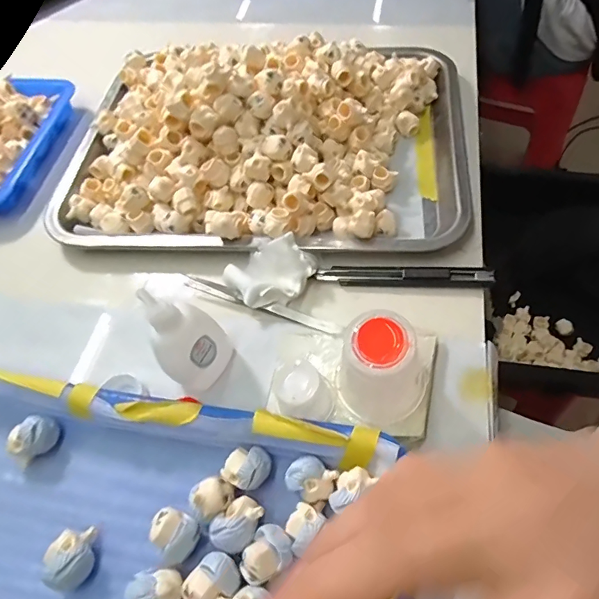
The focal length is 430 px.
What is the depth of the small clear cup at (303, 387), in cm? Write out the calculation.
Edge pixels: (304, 360), (304, 419)
Physical span: about 3.7 cm
Span in pixels = 419 - 360 = 59 px
Distance = focal length * physical span / span in pixels = 430 * 3.7 / 59 = 27.0 cm
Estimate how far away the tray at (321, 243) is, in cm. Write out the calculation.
Edge pixels: (53, 190), (471, 190)
Physical span: about 36.6 cm
Span in pixels = 471 - 53 = 418 px
Distance = focal length * physical span / span in pixels = 430 * 36.6 / 418 = 37.7 cm
